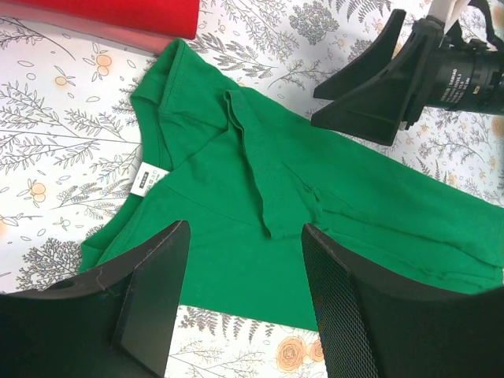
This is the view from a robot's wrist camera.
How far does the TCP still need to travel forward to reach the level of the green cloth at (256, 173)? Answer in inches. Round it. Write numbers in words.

five inches

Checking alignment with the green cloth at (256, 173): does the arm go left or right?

right

